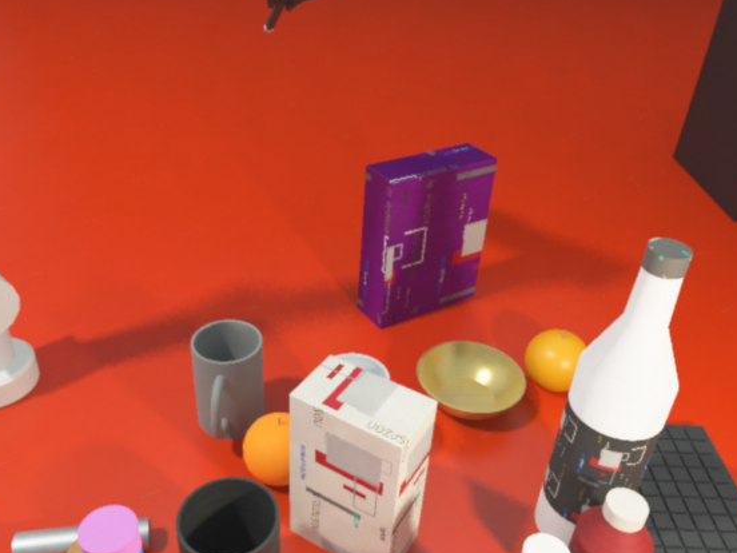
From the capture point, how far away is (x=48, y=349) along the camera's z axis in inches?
32.45

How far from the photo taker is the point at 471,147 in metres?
0.884

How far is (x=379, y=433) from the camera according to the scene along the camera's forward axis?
51.4 centimetres

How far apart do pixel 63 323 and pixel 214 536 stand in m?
0.407

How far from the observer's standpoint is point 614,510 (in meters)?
0.519

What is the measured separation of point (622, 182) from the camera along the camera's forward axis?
1326 millimetres

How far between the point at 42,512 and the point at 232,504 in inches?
7.76

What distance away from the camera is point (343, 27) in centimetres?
221.5

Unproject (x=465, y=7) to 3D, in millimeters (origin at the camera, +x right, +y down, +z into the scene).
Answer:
(352, -979, 2554)

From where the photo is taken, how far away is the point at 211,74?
1.745 meters

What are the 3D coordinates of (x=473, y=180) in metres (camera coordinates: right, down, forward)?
(0.128, -0.117, 0.855)

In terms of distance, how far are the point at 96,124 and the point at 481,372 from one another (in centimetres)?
101.2

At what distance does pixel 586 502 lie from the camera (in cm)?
59.4

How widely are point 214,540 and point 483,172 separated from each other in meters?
0.520

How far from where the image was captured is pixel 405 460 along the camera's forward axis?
522mm

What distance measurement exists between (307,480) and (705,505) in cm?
38.4

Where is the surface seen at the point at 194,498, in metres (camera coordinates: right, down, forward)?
(-0.139, 0.177, 0.550)
